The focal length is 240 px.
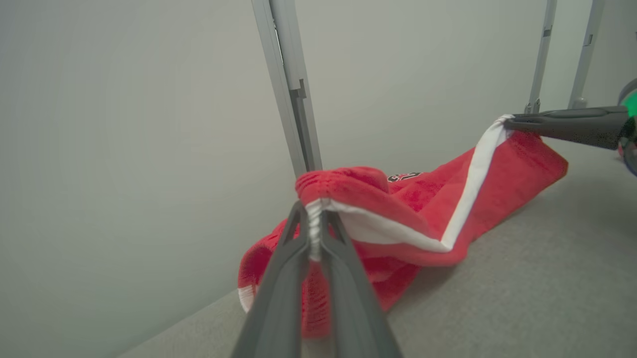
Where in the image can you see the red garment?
[423,199]

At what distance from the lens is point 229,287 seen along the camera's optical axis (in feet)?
1.652

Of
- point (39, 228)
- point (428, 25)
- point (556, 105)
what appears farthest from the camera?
point (556, 105)

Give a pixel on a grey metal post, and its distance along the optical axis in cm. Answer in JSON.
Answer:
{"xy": [288, 84], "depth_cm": 44.2}

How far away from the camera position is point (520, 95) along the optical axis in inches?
34.71

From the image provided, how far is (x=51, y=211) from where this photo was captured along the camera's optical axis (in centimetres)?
31.7

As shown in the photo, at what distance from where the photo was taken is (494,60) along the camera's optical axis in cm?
72.7

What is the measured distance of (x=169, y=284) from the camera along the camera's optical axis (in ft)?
1.428

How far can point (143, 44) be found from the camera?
1.032 ft

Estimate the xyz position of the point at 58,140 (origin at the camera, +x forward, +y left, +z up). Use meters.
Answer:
(0.300, 0.329, 0.063)

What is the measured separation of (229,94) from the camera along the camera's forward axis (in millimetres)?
391

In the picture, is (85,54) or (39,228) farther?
(39,228)

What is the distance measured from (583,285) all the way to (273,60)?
462 millimetres

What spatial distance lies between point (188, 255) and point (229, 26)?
0.385 metres

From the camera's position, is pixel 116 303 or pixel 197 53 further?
pixel 116 303

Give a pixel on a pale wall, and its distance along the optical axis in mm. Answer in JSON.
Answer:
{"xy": [125, 125], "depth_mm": 332}

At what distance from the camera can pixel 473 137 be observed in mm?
805

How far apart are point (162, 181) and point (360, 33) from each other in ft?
1.469

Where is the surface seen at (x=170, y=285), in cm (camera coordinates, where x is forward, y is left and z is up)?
(43.7, 26.3, -17.3)

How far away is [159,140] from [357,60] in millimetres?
390
